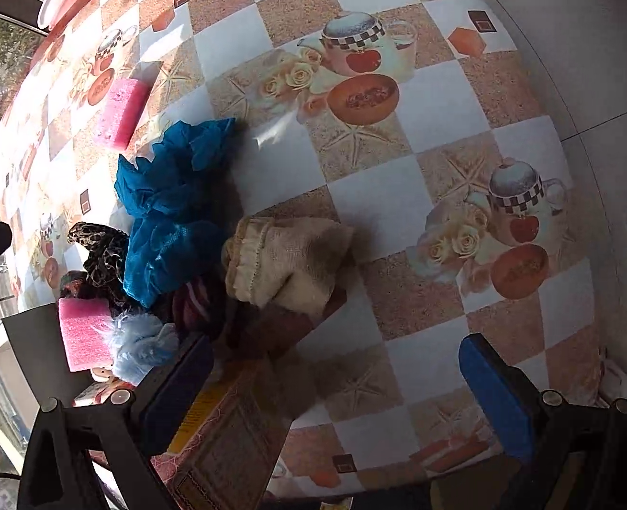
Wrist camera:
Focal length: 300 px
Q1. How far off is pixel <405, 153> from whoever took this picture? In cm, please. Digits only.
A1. 16.6

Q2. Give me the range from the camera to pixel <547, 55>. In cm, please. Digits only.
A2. 12.5

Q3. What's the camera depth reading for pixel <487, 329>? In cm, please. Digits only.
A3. 16.9

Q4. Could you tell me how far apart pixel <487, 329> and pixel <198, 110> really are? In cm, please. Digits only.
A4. 25.9

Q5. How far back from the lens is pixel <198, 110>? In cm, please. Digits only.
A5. 19.1

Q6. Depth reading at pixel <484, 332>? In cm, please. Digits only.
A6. 17.0

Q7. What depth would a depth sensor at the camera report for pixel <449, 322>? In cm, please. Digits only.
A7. 17.5

